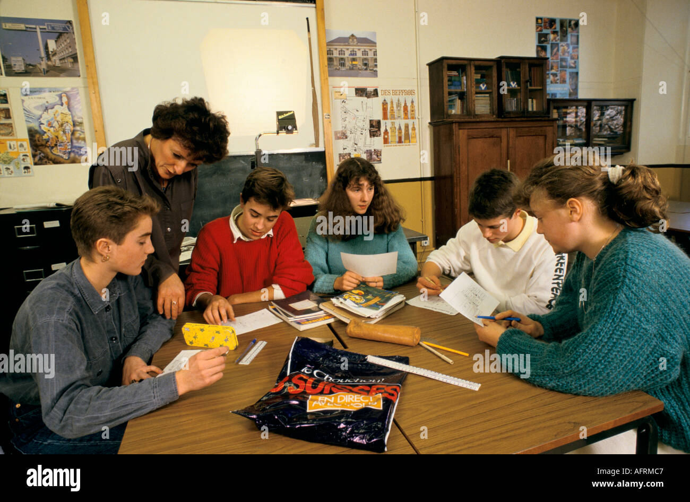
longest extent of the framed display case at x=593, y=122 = 0.78 meters
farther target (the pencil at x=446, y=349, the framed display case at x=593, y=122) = the framed display case
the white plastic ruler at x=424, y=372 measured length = 0.29 meters
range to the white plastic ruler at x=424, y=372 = 1.24 meters
